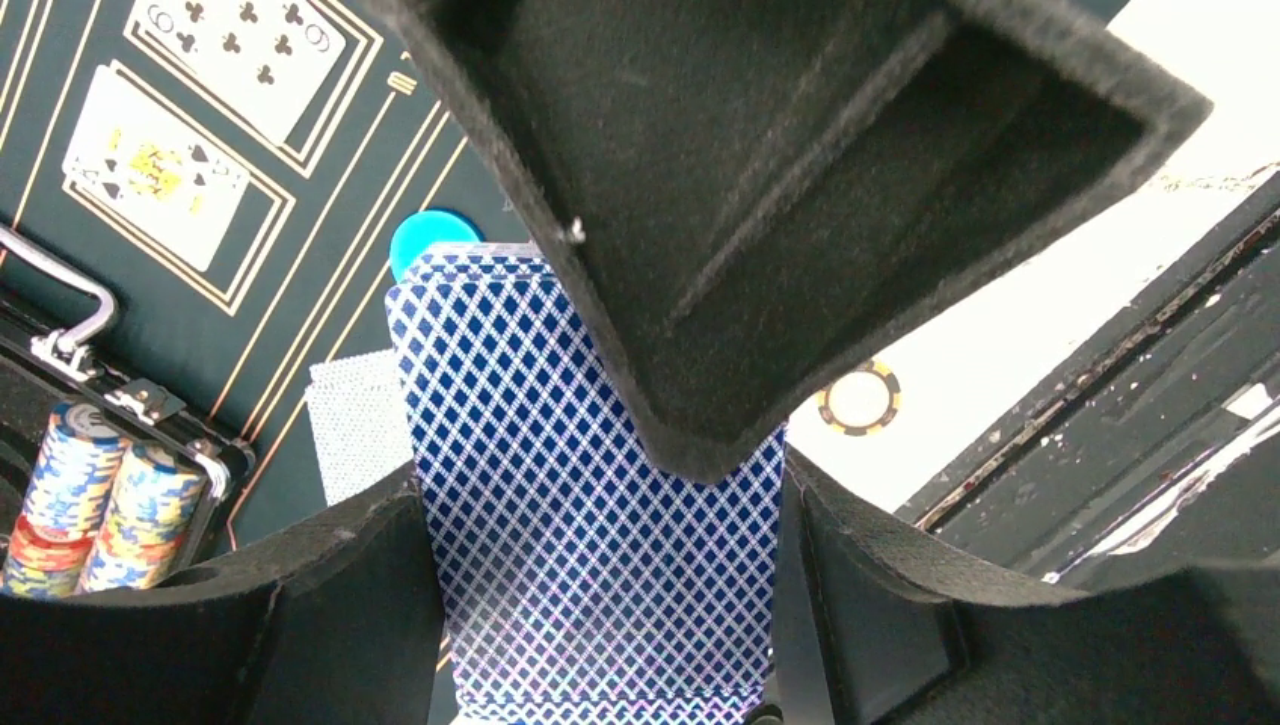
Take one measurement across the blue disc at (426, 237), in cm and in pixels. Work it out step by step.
Actual size: about 4.4 cm
Edges: (389, 256), (465, 219)
Apparent size = sqrt((465 - 389)^2 + (256 - 219)^2) = 85 px
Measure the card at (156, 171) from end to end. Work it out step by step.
Actual size: about 8.9 cm
Edges: (79, 117), (228, 223)
Apparent size = sqrt((228 - 79)^2 + (223 - 117)^2) = 183 px
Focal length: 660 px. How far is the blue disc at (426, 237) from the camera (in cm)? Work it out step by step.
Distance = focal length * actual size / apparent size = 660 * 4.4 / 85 = 34.2 cm
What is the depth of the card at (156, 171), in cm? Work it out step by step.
Distance = focal length * actual size / apparent size = 660 * 8.9 / 183 = 32.1 cm
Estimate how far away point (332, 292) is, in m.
0.34
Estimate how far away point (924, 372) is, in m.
0.32
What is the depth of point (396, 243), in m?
0.32
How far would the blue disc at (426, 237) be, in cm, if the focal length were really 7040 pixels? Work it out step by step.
Distance = focal length * actual size / apparent size = 7040 * 4.4 / 85 = 364.4 cm
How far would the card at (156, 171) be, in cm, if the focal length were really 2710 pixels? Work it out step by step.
Distance = focal length * actual size / apparent size = 2710 * 8.9 / 183 = 131.8 cm
